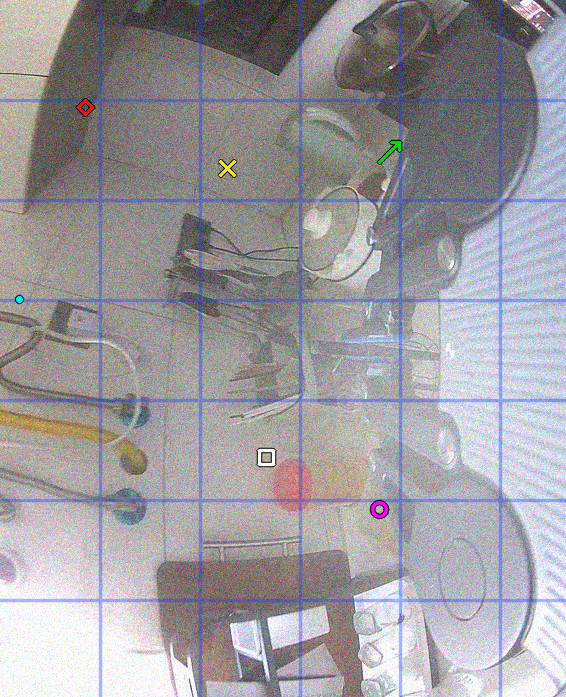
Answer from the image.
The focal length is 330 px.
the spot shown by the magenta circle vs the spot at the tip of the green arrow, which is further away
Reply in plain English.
Probably the spot at the tip of the green arrow.

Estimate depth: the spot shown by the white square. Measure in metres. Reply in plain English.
0.586 meters from the camera.

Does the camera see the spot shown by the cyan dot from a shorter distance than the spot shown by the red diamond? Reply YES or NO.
YES.

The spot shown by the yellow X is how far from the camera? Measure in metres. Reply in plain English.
Close to 0.992 meters.

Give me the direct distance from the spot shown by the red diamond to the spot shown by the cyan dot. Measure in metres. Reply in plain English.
Somewhere around 0.646 meters.

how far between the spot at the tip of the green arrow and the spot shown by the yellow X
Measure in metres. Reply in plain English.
About 0.589 meters, straight-line.

